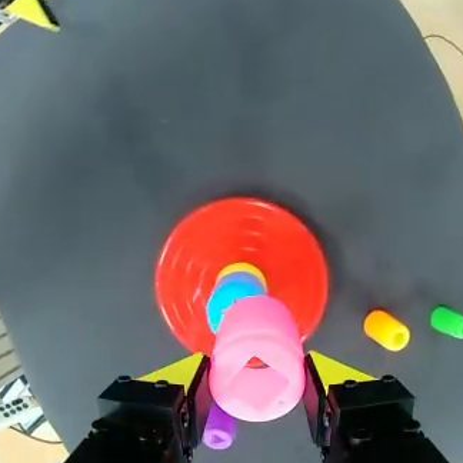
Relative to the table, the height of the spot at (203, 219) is 2.0cm.
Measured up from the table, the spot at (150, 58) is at 0.0cm.
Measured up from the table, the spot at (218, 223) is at 2.1cm.
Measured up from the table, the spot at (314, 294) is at 2.1cm.
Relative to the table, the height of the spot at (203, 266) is 2.2cm.
